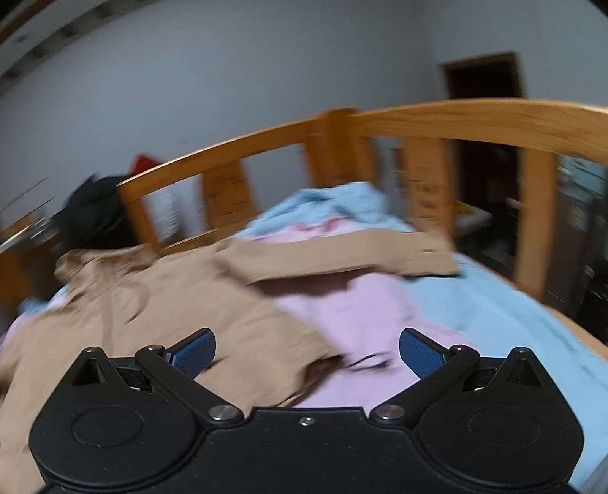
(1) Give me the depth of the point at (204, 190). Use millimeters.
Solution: 639 millimetres.
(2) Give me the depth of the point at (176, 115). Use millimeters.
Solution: 1849 millimetres.
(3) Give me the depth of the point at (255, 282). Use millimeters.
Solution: 430 millimetres.
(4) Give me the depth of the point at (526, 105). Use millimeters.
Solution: 208 millimetres.
